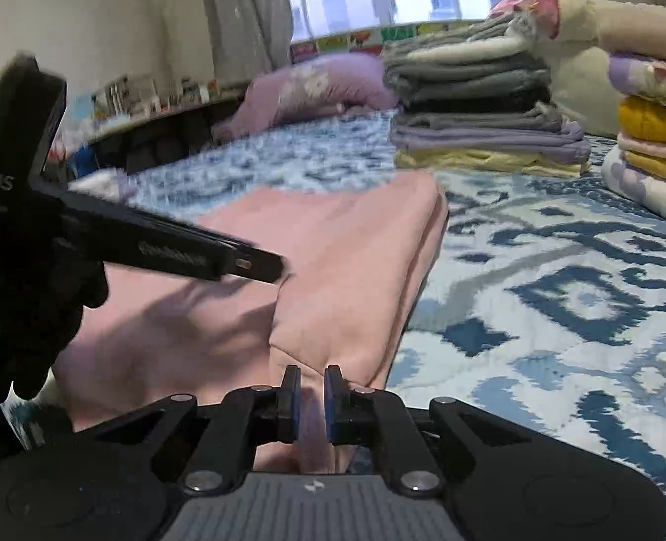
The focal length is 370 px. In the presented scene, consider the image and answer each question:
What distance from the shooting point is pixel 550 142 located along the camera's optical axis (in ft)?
1.310

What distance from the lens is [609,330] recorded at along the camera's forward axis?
0.533 ft

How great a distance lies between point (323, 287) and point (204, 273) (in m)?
0.069

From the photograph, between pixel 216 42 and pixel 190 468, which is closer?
pixel 190 468

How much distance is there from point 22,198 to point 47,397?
15.8 centimetres

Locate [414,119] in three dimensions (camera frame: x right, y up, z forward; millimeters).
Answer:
(121, 220, 499)

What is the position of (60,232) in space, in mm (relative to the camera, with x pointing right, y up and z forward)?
(-124, 19, 135)

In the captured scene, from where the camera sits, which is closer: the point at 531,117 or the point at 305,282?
the point at 305,282

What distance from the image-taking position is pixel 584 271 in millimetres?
214

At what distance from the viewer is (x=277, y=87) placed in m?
1.353

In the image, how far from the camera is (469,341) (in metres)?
0.181

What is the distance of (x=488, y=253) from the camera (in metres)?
0.260

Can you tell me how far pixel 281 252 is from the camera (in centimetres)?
28.7

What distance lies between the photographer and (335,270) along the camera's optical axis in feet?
0.752

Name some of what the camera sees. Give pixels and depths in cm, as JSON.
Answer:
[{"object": "purple pillow", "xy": [311, 88], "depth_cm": 127.6}]

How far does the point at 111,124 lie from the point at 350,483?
1767mm

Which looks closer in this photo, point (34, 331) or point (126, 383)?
point (34, 331)

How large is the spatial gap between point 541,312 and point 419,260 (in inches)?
3.56
